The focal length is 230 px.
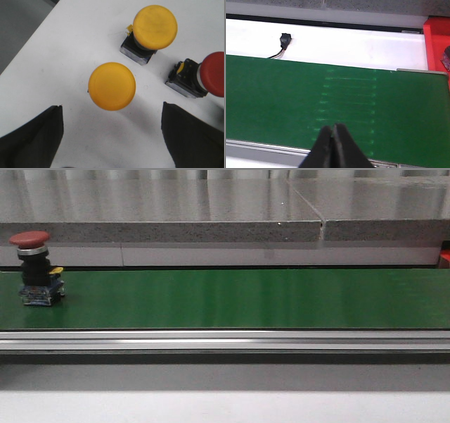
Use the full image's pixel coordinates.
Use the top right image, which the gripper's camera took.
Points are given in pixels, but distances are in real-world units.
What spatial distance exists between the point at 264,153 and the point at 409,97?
0.726 ft

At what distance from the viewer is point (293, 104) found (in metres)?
0.340

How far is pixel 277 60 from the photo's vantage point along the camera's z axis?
1.279ft

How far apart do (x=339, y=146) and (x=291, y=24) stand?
1.661ft

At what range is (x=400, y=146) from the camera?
30.0 cm

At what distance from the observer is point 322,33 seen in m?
0.534

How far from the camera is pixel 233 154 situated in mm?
355

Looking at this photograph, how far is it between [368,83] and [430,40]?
195mm

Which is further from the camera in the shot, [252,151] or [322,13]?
[322,13]

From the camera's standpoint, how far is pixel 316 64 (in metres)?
0.382

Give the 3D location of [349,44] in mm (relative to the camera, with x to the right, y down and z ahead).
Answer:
(25, -88, 512)

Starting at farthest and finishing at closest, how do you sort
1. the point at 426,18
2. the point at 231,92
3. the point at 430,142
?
the point at 426,18
the point at 231,92
the point at 430,142

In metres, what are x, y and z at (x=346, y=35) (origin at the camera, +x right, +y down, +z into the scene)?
(0.020, -0.110, 0.529)

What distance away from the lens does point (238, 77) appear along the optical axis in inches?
14.63

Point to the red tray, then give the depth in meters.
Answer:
(438, 83), 0.355 meters

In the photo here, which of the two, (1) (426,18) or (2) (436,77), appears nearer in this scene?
(2) (436,77)

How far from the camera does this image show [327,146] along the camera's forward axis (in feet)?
0.296

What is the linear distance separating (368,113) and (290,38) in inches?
10.97
